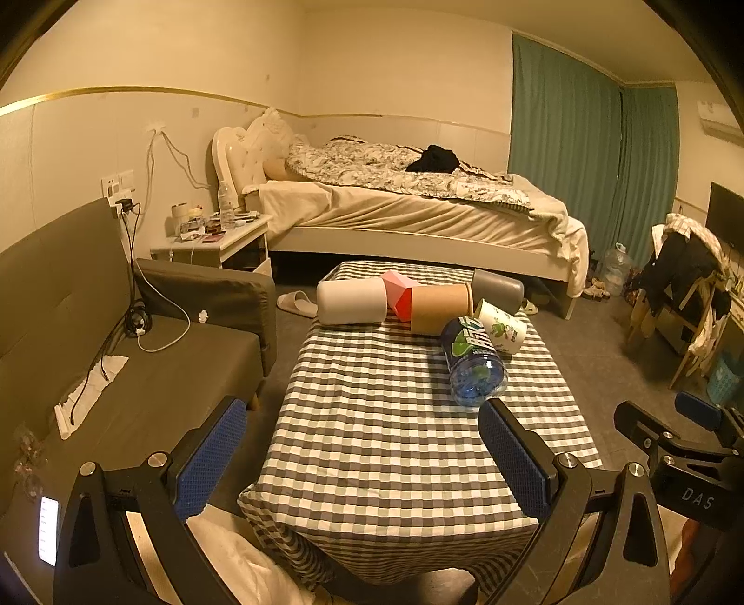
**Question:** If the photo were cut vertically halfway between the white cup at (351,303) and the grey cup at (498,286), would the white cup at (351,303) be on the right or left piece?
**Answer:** Left

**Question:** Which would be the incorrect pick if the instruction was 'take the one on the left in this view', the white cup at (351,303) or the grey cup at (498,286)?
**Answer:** The grey cup

